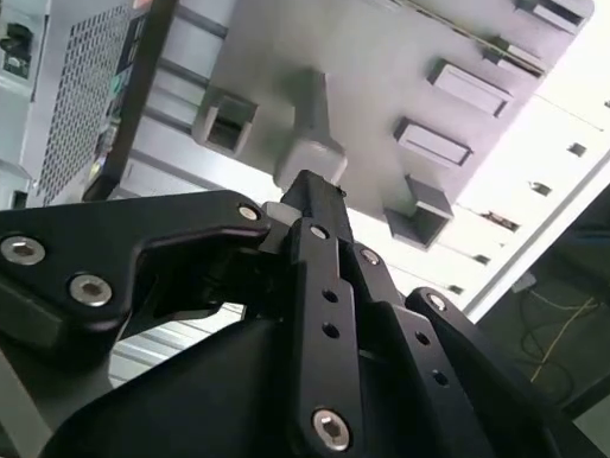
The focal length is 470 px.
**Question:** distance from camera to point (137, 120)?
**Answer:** Approximately 13.4 inches.

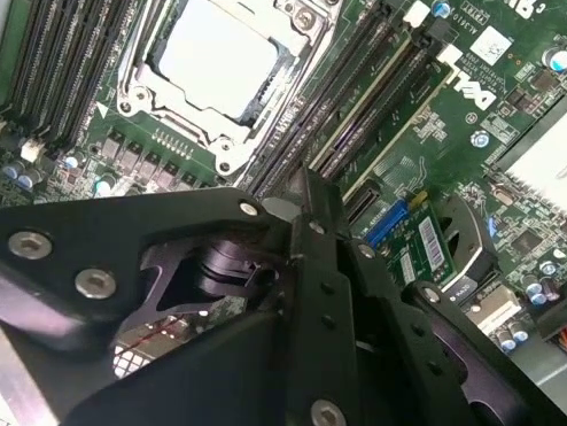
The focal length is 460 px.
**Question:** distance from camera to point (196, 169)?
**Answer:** Approximately 9.3 inches.

